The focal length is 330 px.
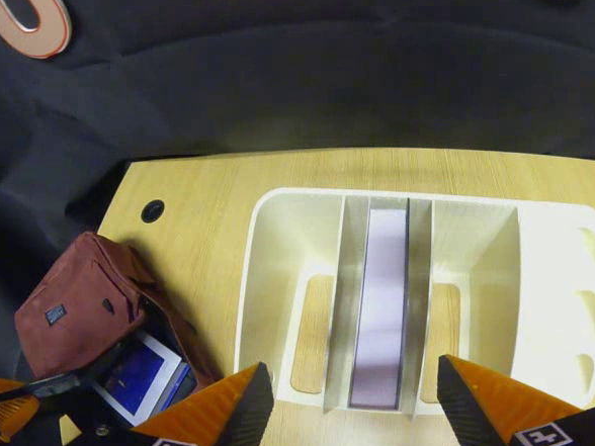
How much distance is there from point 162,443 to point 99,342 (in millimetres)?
390

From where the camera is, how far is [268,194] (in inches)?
12.24

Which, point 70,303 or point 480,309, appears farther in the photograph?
point 70,303

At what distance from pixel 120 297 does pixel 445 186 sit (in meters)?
0.515

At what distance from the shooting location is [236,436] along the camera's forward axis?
8.8 cm

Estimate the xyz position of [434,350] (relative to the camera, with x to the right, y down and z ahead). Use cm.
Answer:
(16.5, 17.9, 34.9)

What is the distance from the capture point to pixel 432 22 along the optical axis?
0.780ft

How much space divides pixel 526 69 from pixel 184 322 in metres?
0.572

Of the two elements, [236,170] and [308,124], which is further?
[236,170]

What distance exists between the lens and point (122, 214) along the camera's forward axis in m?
0.606

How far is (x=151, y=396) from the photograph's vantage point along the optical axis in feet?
1.125

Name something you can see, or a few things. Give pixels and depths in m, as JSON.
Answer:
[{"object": "bookshelf", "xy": [286, 265], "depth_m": 0.408}, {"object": "book", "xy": [380, 305], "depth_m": 0.183}]

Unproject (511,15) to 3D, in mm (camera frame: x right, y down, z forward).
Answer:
(186, -224, 193)

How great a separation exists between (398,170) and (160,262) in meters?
0.434

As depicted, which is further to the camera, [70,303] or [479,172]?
[479,172]

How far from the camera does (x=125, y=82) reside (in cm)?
37.8

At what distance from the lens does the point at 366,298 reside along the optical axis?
188mm

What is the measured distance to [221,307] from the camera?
448mm
